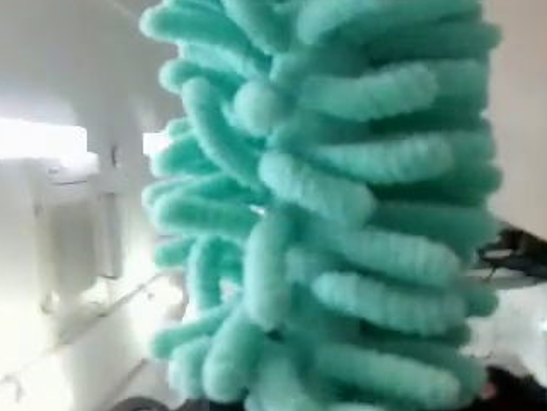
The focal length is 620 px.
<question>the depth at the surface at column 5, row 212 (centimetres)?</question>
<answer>252.9 cm</answer>
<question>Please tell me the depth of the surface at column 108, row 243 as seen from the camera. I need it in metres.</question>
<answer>3.580 m</answer>
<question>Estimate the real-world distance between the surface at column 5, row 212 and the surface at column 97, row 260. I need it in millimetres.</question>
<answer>959 mm</answer>
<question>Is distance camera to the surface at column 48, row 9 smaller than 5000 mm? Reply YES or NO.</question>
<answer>YES</answer>
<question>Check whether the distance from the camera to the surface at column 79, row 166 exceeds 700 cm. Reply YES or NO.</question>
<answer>NO</answer>
